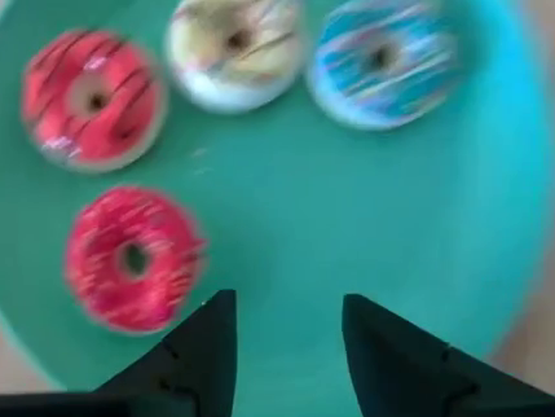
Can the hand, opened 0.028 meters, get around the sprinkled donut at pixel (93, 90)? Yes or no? No
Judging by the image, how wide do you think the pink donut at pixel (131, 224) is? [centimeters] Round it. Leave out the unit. 4
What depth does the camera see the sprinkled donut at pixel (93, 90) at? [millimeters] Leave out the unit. 143
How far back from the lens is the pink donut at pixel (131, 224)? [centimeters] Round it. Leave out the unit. 14
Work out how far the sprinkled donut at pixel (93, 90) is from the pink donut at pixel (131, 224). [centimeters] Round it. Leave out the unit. 5
